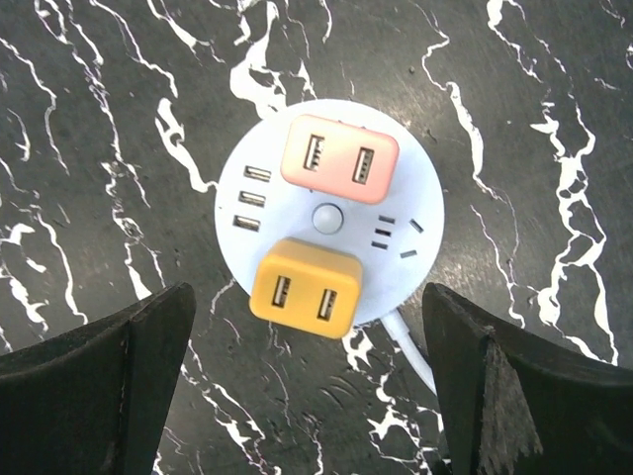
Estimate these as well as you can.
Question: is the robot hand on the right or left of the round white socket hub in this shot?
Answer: Left

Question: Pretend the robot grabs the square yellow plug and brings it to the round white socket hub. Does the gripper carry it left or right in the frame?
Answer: Right

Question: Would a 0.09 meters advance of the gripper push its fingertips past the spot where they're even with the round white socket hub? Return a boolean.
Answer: True

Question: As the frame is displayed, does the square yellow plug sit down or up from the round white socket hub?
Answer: Down

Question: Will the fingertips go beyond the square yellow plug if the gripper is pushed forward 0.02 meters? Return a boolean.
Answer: True

